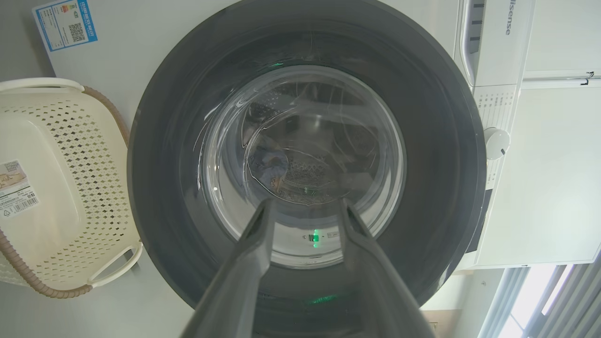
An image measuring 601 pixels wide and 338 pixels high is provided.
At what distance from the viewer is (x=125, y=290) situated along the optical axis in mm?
532

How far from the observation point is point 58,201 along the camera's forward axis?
39.8cm

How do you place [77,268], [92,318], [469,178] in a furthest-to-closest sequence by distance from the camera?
[92,318], [77,268], [469,178]

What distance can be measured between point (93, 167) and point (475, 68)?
65.0 centimetres

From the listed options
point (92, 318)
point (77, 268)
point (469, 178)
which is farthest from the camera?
point (92, 318)

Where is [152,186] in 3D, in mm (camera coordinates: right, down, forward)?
(-189, 7, 289)

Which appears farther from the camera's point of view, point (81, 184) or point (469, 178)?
point (81, 184)

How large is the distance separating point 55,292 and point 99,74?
1.057 ft

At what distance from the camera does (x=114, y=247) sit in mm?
390

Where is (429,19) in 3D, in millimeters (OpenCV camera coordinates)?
(185, -231, 315)

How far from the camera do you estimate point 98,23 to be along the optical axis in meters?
0.316

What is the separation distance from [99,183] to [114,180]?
2.9 centimetres

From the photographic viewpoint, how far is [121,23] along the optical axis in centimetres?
31.7

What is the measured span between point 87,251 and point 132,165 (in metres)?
0.235

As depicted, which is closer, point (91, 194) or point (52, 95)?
point (52, 95)

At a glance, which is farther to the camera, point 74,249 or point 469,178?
point 74,249

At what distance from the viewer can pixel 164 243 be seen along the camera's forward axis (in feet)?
0.975

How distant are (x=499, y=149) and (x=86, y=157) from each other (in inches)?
28.13

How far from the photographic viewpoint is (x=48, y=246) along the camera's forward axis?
1.233ft

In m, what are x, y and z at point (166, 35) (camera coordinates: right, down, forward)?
(-0.194, -0.212, 0.323)

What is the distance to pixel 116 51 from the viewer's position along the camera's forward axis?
33.2 centimetres

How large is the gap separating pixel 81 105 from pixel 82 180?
14.4 centimetres

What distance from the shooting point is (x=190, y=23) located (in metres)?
0.318
